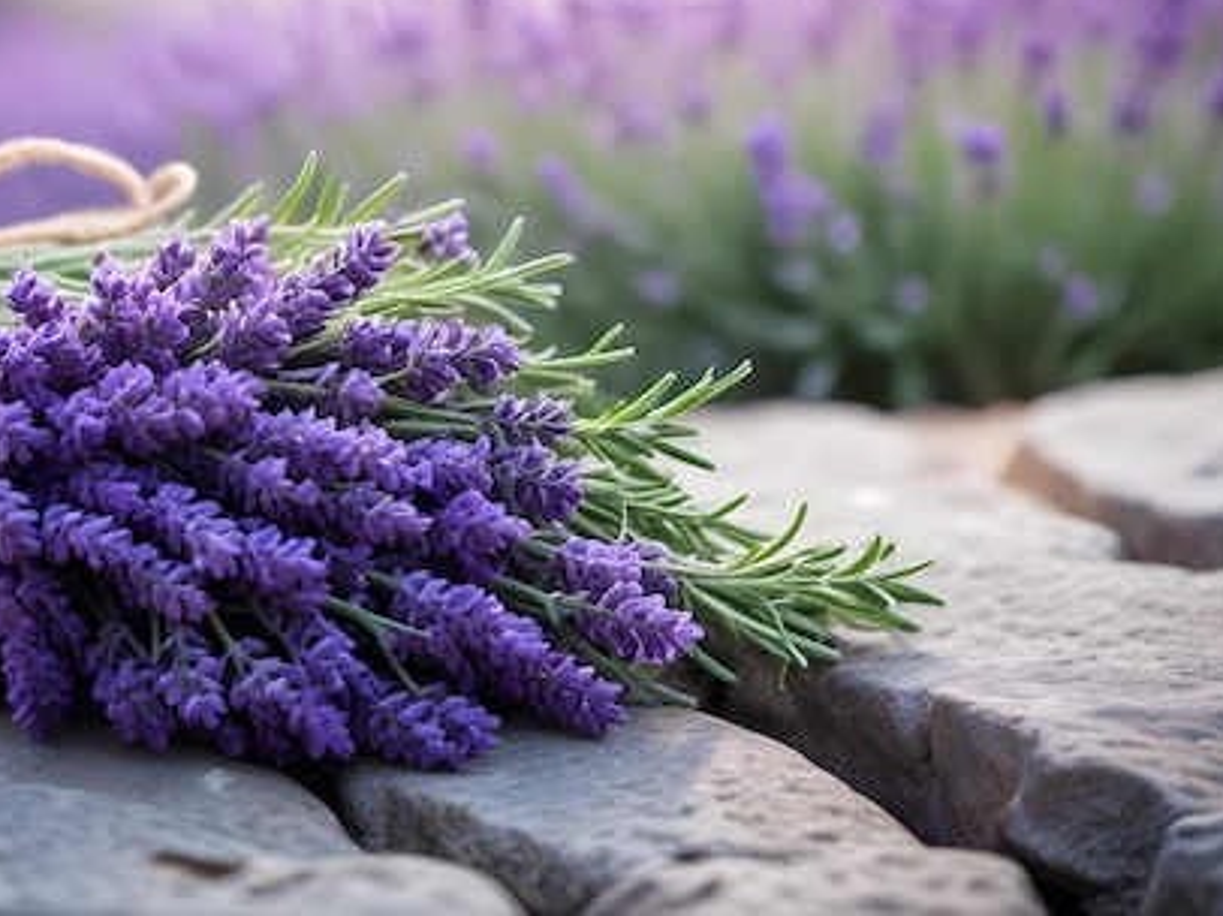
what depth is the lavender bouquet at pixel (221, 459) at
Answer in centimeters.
58.7 cm
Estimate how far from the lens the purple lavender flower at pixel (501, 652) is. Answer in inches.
22.9 in
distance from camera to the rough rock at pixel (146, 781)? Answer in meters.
0.578 m
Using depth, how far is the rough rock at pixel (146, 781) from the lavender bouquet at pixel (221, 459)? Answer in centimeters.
6.7 cm
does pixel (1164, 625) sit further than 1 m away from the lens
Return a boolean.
False
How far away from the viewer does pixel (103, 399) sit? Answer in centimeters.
58.3 cm
